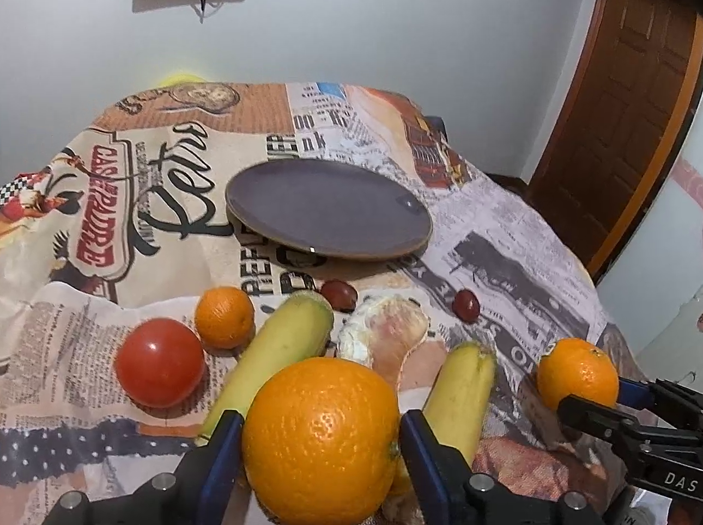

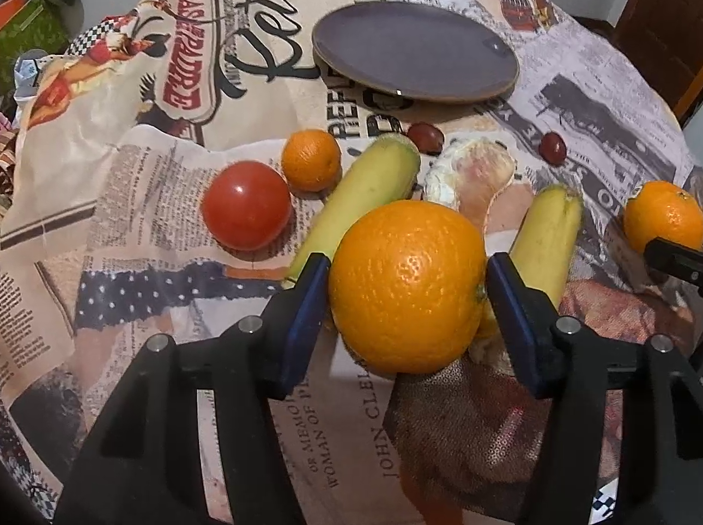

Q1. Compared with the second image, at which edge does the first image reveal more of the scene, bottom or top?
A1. top

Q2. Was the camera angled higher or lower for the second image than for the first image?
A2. lower

